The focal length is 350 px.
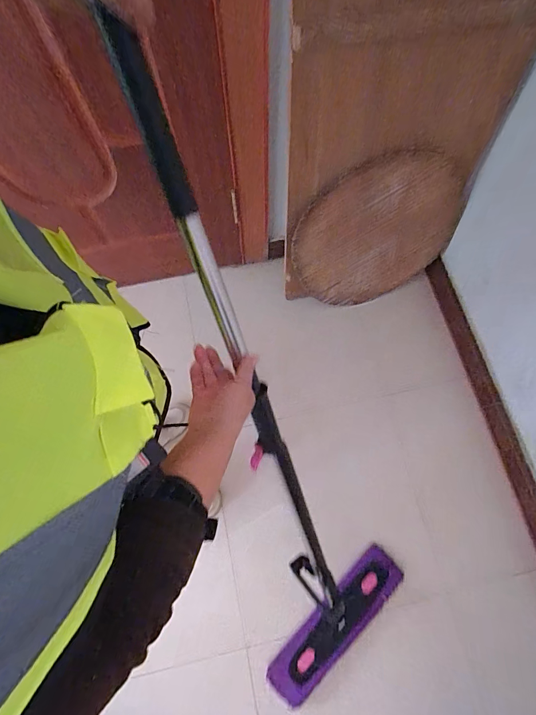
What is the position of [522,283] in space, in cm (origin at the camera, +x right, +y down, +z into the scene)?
(77.9, -22.7, 107.4)

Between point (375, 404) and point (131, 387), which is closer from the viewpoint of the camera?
point (131, 387)

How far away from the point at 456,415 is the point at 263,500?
766 millimetres

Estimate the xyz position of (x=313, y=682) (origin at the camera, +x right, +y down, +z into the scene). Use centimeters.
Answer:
(12.8, 91.3, 98.6)

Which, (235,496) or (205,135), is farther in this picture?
(235,496)

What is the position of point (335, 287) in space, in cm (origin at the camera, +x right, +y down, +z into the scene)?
(24.1, -24.9, 124.8)

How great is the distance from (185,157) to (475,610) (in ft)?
5.660

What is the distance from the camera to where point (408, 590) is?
1.276 m

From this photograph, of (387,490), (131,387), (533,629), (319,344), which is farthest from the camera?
(319,344)

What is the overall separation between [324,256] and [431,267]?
1.334 ft

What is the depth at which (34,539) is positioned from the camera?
0.158 metres

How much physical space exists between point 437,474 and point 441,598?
1.360 feet

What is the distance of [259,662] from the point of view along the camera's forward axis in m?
1.022

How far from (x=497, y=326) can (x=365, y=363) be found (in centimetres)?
51.4

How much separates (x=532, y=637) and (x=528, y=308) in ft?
3.287

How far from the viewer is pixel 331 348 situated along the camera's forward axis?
1605mm

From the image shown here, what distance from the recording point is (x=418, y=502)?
54.53 inches

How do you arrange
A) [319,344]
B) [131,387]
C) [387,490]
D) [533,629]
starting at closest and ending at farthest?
[131,387] < [533,629] < [387,490] < [319,344]

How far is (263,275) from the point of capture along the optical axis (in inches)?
59.51

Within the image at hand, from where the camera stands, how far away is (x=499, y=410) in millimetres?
1162

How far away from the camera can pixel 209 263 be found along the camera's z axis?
384mm

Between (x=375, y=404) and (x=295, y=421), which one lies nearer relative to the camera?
(x=375, y=404)

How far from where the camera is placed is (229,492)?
1.181m
